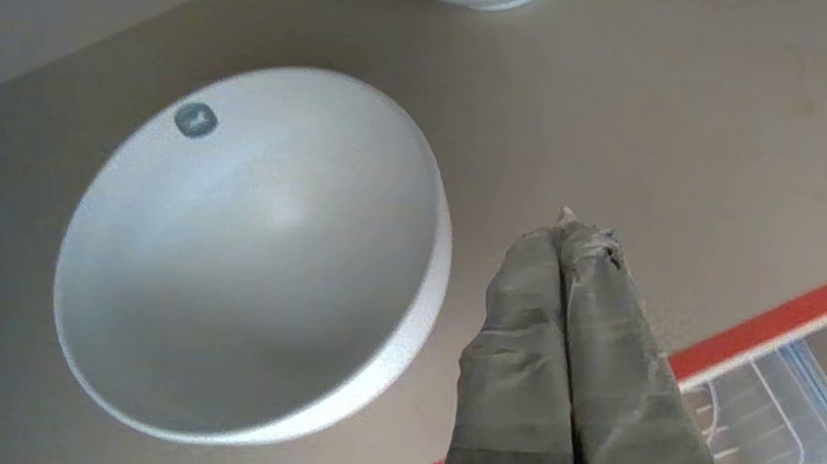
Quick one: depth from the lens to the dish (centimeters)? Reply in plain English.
The dish has a depth from the camera of 22.1 centimetres.

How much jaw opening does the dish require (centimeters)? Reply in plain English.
Width-wise, the dish comes in at 11.9 centimetres.

